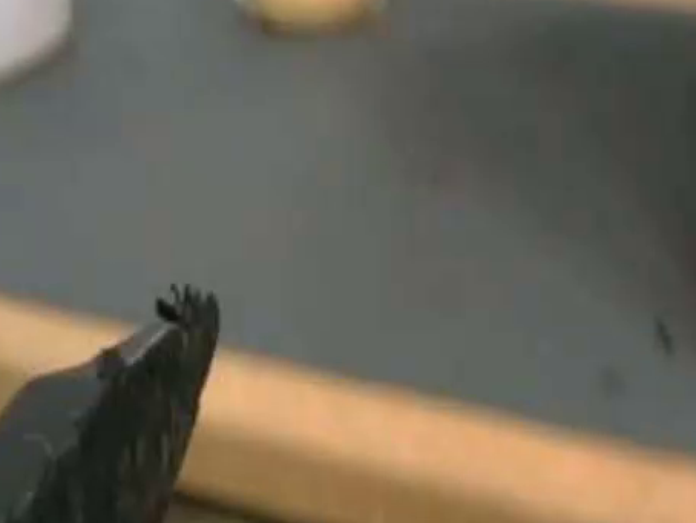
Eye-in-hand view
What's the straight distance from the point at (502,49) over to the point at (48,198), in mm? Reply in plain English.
The vector from the point at (502,49) to the point at (48,198) has a length of 260 millimeters.
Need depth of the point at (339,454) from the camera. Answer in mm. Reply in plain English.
In this image, the depth of the point at (339,454) is roughly 226 millimeters.
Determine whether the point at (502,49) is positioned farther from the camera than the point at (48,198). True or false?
true
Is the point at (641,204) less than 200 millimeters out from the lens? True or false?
false
